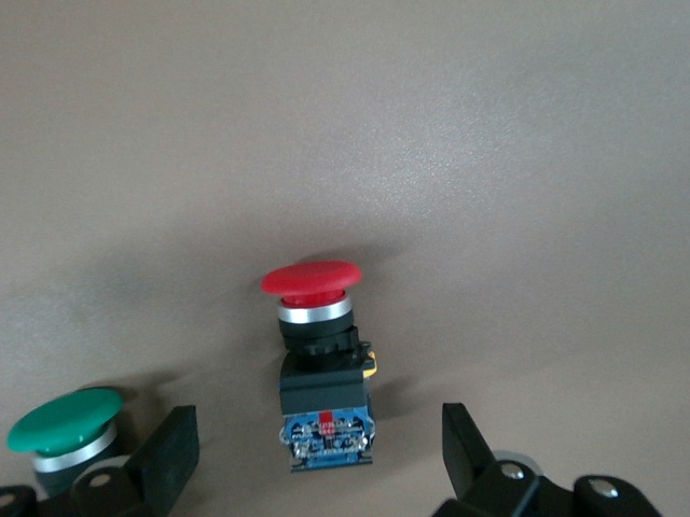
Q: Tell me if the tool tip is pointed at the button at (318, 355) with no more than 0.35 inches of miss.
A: No
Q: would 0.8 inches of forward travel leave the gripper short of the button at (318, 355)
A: No
